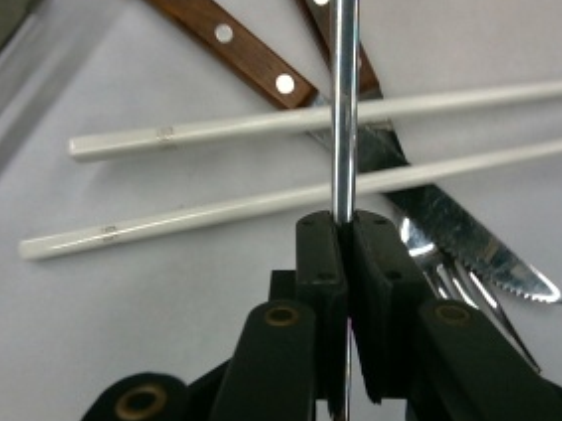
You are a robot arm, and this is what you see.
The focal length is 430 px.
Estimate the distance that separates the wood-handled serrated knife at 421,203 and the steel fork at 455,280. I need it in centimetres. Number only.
2.8
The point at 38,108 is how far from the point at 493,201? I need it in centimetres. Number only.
16.3
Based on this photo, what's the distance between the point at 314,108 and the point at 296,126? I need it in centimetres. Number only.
0.9
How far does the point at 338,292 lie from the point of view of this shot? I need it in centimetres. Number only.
7.5
